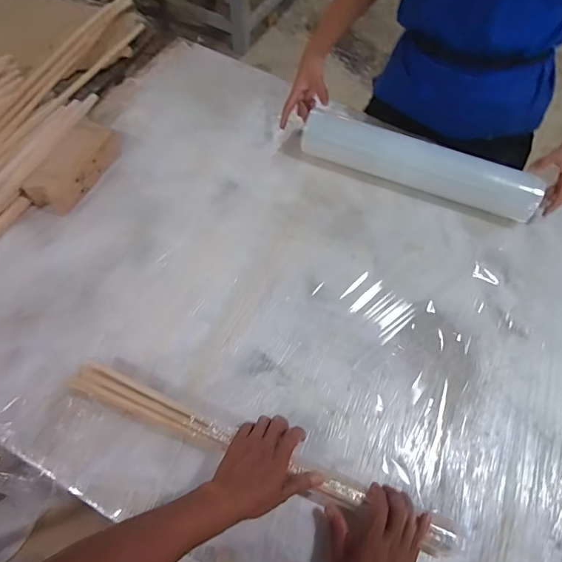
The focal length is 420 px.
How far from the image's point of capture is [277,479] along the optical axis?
566mm

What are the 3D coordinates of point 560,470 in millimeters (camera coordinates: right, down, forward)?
(442, 301, 642)

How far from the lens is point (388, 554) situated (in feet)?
1.707

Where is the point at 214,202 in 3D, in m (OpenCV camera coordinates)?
(-0.139, -0.163, 0.896)

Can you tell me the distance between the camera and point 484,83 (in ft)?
2.823

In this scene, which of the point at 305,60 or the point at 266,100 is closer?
the point at 305,60

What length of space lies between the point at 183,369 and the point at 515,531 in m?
0.571

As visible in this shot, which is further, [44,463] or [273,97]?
[273,97]

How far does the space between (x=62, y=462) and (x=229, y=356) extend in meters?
0.301

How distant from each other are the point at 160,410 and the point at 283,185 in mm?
519

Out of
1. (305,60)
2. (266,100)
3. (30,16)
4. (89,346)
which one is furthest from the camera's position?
(30,16)

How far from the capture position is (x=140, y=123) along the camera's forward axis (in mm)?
998

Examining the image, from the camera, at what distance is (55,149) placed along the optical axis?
881mm

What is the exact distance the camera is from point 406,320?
75.3 cm

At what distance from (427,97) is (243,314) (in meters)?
0.639

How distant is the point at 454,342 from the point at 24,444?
729 mm

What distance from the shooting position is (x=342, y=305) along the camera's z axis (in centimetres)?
76.4

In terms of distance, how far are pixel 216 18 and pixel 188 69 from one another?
1526mm

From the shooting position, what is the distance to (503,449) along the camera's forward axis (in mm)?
655

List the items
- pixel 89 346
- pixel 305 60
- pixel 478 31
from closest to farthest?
1. pixel 89 346
2. pixel 478 31
3. pixel 305 60

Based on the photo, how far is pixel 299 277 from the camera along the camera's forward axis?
2.601 ft

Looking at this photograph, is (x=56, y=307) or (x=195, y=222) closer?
(x=56, y=307)

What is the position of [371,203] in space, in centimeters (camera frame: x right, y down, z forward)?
(19.4, -16.5, 90.4)
